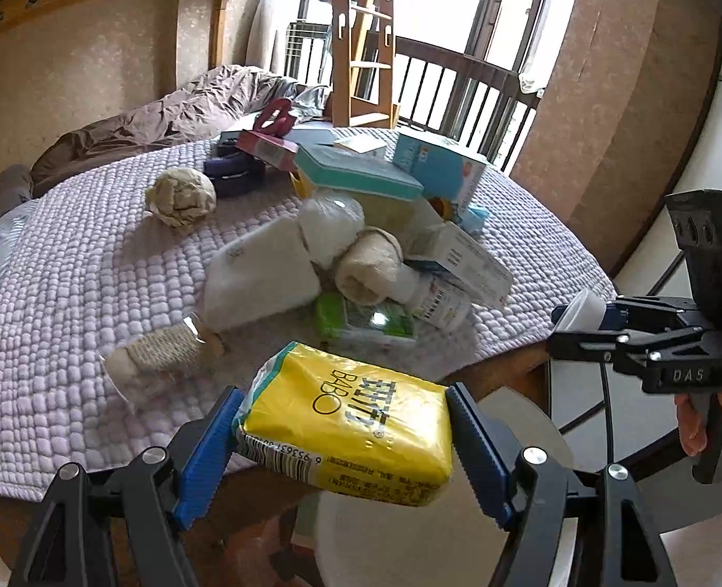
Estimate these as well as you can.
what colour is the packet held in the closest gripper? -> it's mostly yellow.
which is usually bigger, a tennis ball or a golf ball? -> a tennis ball
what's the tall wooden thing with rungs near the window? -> a ladder
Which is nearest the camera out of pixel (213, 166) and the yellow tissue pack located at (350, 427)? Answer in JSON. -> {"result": "yellow tissue pack located at (350, 427)"}
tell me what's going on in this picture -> a gripper is holding a packet in front of a quilted surface piled with boxes, packages and other household bits, with another gripper off to the right.
